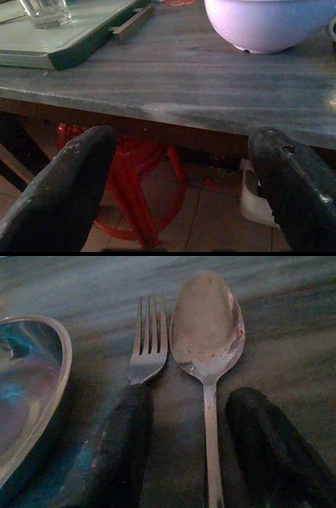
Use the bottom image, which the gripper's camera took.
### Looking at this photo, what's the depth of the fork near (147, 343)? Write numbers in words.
fourteen centimetres

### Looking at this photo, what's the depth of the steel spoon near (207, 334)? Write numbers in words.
thirteen centimetres

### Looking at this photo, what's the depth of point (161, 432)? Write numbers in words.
eleven centimetres

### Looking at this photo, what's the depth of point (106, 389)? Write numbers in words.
thirteen centimetres

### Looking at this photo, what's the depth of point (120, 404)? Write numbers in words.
eight centimetres

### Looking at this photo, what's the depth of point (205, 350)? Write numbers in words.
twelve centimetres

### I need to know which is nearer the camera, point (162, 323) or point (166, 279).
point (162, 323)

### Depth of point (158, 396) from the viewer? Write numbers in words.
twelve centimetres

